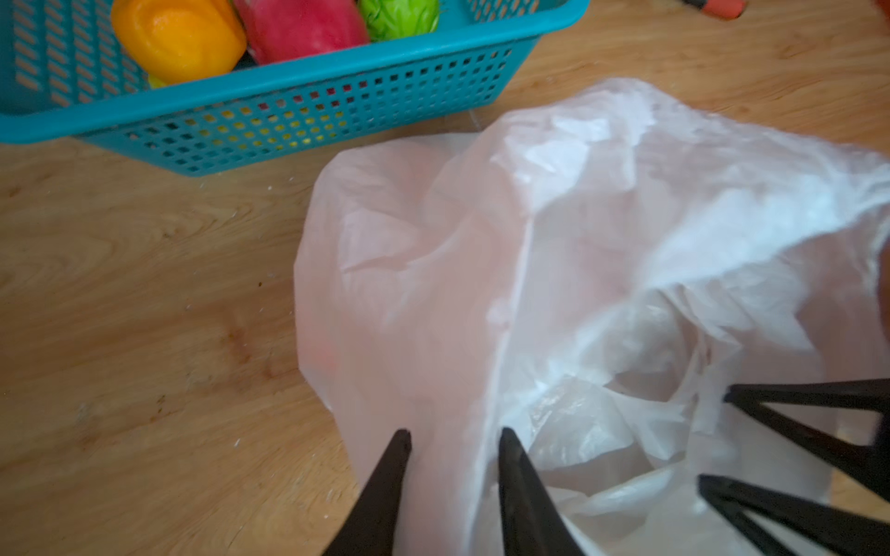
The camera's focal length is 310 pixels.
Prompt: If the orange toy fruit located at column 177, row 38 were nudged toward the picture's centre line, which way would it travel, left or right?
Response: right

Prompt: To centre the pink-red dragon fruit located at column 304, row 23 in the frame, would a right or left pan of the camera help?
Response: left

